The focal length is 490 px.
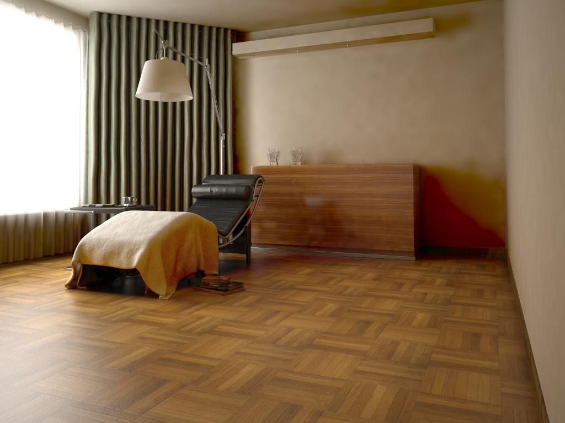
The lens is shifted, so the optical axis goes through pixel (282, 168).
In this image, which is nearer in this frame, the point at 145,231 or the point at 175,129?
the point at 145,231

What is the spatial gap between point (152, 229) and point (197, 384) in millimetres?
1615

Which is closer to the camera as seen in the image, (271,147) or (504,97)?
(504,97)

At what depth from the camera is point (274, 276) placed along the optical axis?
3.74 metres

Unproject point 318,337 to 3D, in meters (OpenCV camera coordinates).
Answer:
(0.17, 0.80, 2.30)

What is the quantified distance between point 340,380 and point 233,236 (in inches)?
146

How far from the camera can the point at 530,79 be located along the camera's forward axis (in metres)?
1.75

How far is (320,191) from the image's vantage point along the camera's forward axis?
15.9 feet

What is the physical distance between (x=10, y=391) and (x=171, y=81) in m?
2.49

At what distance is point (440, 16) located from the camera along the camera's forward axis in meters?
4.86

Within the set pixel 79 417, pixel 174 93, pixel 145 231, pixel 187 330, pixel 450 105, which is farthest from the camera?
pixel 450 105

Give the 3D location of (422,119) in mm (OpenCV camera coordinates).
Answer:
(1410, -482, 4895)

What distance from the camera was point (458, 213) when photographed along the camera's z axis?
4.74m

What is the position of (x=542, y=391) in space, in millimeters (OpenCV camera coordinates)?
(789, 681, 1481)

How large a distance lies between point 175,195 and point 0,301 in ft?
8.08

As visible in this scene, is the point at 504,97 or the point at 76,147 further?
the point at 76,147

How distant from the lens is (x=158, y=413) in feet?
5.08

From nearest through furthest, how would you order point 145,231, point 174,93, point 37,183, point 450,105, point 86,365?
point 86,365 < point 145,231 < point 174,93 < point 37,183 < point 450,105

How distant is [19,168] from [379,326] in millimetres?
3464

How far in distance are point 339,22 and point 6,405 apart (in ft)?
15.1

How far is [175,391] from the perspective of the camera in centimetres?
171

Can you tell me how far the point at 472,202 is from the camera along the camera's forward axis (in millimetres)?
4695

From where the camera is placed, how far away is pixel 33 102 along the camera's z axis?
442 centimetres
